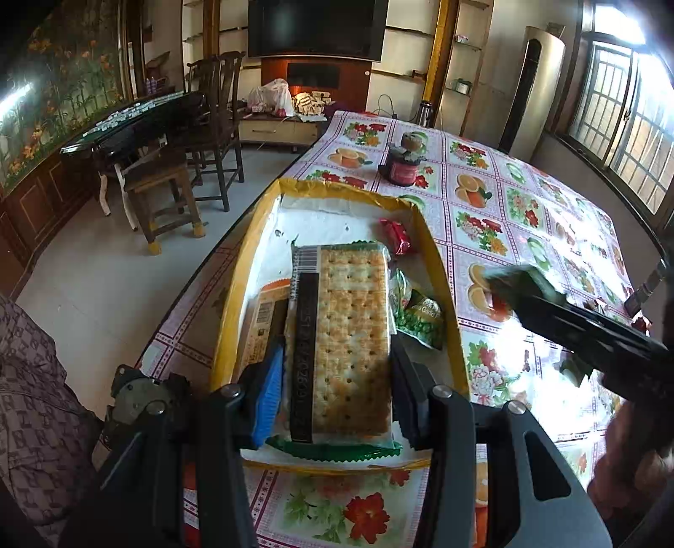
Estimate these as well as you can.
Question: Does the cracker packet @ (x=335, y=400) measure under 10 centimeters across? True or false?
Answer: true

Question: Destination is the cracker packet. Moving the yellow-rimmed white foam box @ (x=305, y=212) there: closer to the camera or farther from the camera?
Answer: closer

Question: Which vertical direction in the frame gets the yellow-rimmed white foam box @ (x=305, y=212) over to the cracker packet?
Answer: down

